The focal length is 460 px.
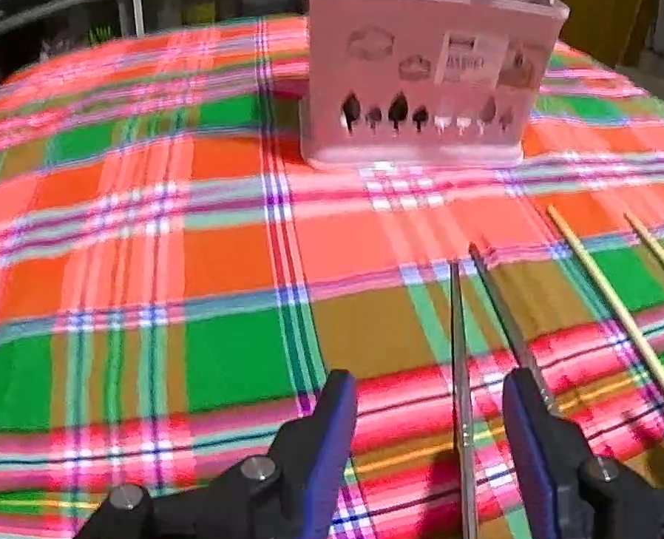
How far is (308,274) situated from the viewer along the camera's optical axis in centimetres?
20.7

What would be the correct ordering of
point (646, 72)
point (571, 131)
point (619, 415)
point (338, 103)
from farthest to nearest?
point (646, 72) → point (571, 131) → point (338, 103) → point (619, 415)

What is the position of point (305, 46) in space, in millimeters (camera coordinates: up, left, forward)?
(223, 36, 423)

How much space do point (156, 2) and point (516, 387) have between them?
5.042 feet

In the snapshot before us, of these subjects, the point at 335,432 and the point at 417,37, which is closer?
the point at 335,432

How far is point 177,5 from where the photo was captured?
4.084 ft

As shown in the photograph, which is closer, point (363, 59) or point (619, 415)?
point (619, 415)

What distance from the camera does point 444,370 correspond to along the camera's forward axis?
0.172m

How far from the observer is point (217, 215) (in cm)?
23.2

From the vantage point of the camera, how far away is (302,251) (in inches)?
8.53

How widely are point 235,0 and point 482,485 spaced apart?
156.0 centimetres

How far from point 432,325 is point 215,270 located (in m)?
0.101

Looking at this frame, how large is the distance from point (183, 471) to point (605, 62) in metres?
2.201

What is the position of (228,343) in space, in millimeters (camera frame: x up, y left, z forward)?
(-30, 43, 182)

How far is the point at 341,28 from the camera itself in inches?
8.10

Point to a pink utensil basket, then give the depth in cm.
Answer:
(430, 75), 22.9 cm

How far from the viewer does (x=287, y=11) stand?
4.517 ft

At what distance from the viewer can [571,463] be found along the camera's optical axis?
0.239 feet

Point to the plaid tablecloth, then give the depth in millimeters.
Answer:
[138, 274], 204 millimeters
